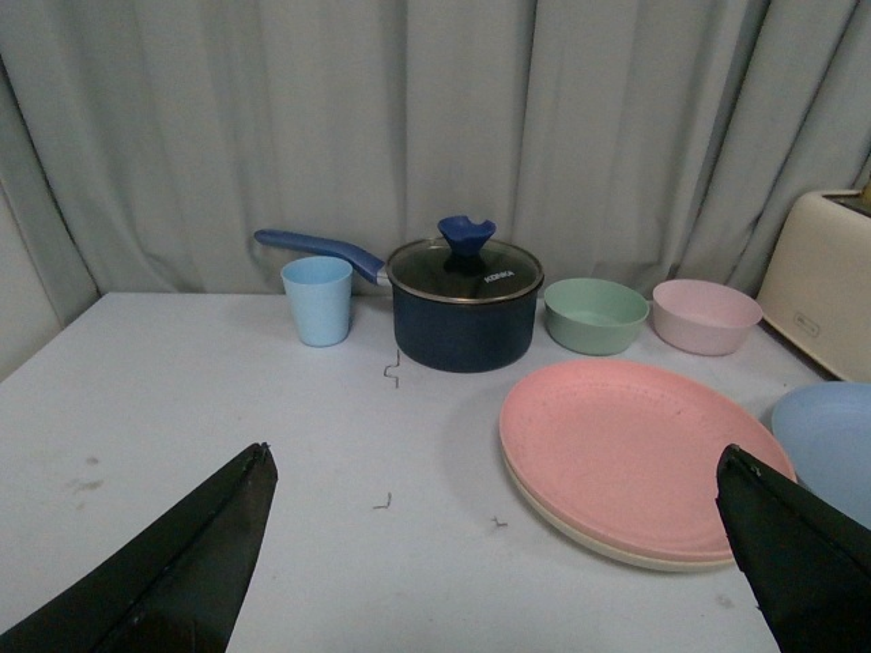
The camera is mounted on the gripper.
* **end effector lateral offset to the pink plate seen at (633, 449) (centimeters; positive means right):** 16
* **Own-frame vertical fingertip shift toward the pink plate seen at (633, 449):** down
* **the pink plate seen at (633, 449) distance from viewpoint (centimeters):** 46
